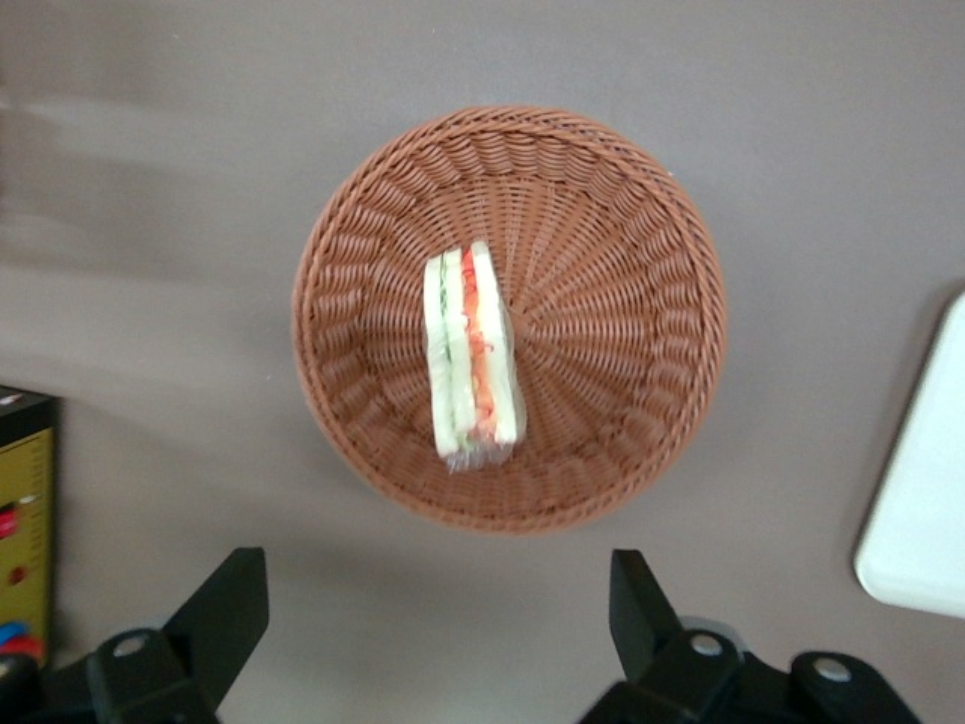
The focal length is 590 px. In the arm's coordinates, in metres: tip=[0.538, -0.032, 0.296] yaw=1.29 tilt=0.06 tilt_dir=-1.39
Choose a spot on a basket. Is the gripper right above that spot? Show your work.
Basket: pixel (603, 317)
Where the gripper would land: (481, 398)
Offset right in the image ≈ 0.084 m
Offset up in the image ≈ 0.036 m
Image right, in the arm's axes = (cos(yaw), sin(yaw)) = (cos(1.29), sin(1.29)) = (0.277, 0.961)
Image up, in the arm's axes = (-sin(yaw), cos(yaw)) = (-0.961, 0.277)
Move = offset right × image right + offset up × image up = 0.084 × (0.277, 0.961) + 0.036 × (-0.961, 0.277) = (-0.011, 0.091) m
New position = tip + move = (0.538, -0.032) + (-0.011, 0.091) = (0.527, 0.059) m
Distance to move = √((-0.011)² + 0.091²) = 0.092 m
Lined up (within 0.02 m)? 0.092 ≥ 0.02, so no
